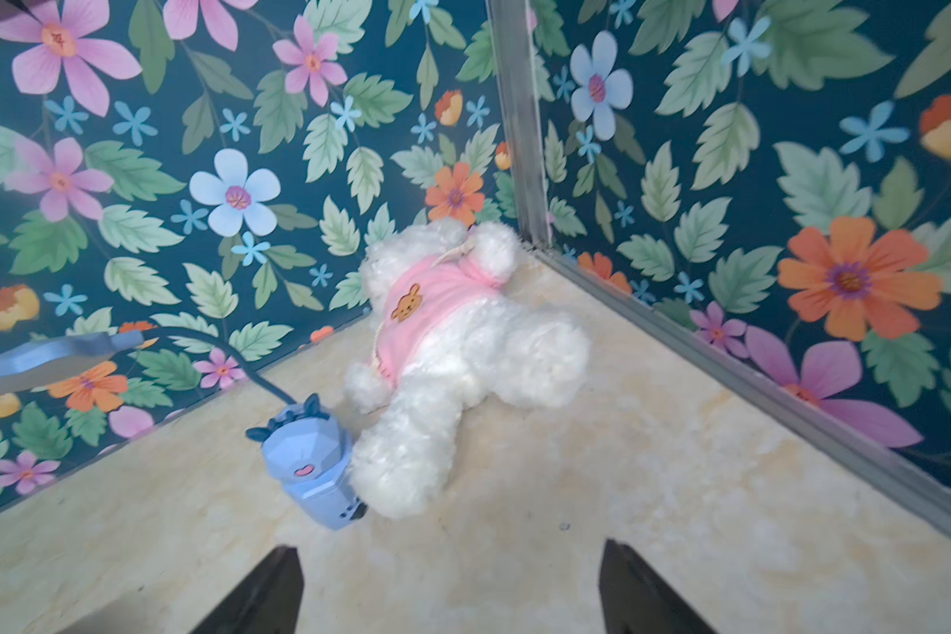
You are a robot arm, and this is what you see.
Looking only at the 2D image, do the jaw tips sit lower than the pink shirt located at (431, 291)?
yes

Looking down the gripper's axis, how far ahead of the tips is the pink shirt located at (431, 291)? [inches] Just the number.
10.7

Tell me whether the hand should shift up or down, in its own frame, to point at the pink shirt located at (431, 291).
down

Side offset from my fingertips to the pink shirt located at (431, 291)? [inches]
0.2 to the left

